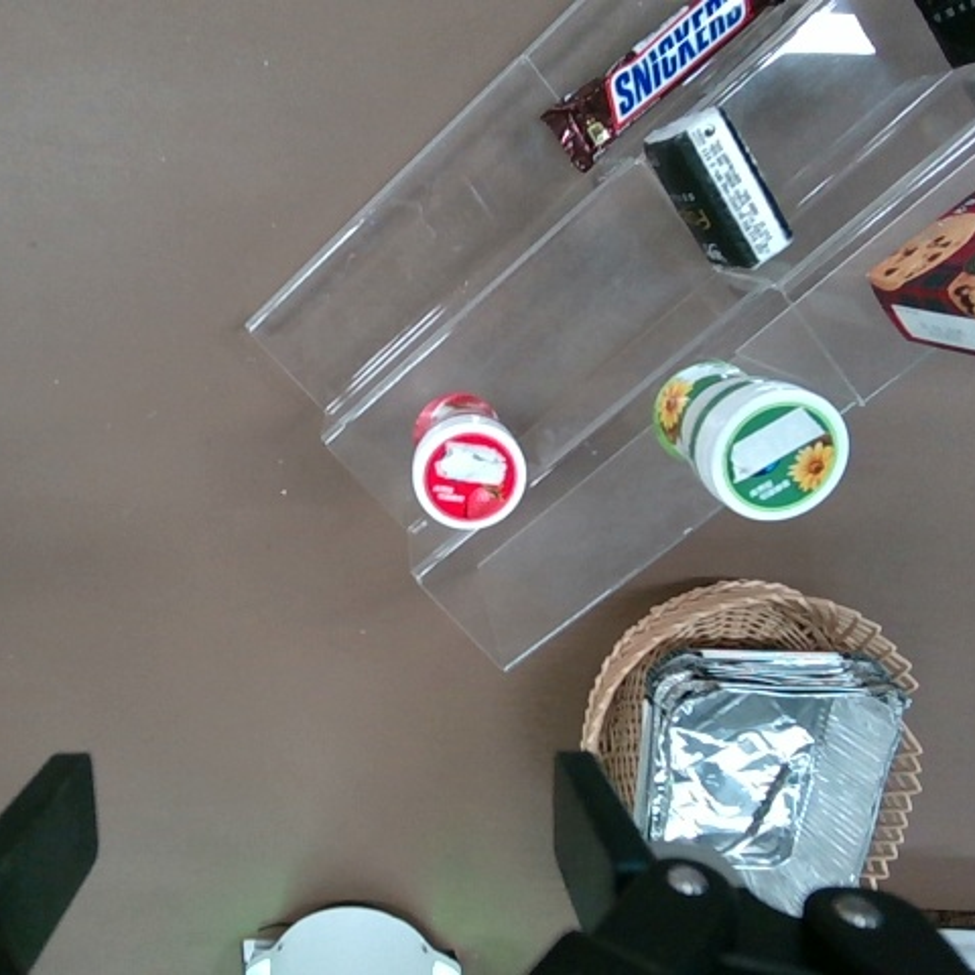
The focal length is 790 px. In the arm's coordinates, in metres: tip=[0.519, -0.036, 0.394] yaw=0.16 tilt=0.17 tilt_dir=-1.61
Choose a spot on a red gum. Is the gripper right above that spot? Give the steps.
Red gum: at (466, 464)
Spot straight below the gripper: (382, 406)
Error right in the picture ≈ 0.043 m
Error up in the picture ≈ -0.002 m
Picture right, in the arm's axes = (cos(yaw), sin(yaw)) = (cos(0.16), sin(0.16)) = (0.987, 0.159)
Picture up, in the arm's axes = (-sin(yaw), cos(yaw)) = (-0.159, 0.987)
Move = error right * picture right + error up * picture up = 0.043 * (0.987, 0.159) + (-0.002) * (-0.159, 0.987) = (0.043, 0.005) m
Goal = tip + move = (0.519, -0.036) + (0.043, 0.005) = (0.562, -0.031) m
Distance to move = sqrt(0.043^2 + 0.005^2) = 0.043 m
Lined up (within 0.02 m)? 0.043 >= 0.02, so no
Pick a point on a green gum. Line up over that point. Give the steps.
Green gum: at (760, 441)
Spot straight below the gripper: (382, 406)
Error right in the picture ≈ 0.155 m
Error up in the picture ≈ 0.022 m, ignoring height (the point only appears below the landing spot because of the viewpoint)
Picture right, in the arm's axes = (cos(yaw), sin(yaw)) = (cos(0.16), sin(0.16)) = (0.987, 0.159)
Picture up, in the arm's axes = (-sin(yaw), cos(yaw)) = (-0.159, 0.987)
Move = error right * picture right + error up * picture up = 0.155 * (0.987, 0.159) + 0.022 * (-0.159, 0.987) = (0.149, 0.046) m
Goal = tip + move = (0.519, -0.036) + (0.149, 0.046) = (0.668, 0.010) m
Distance to move = sqrt(0.149^2 + 0.046^2) = 0.156 m
Already lined up (within 0.02 m)? 0.156 >= 0.02, so no
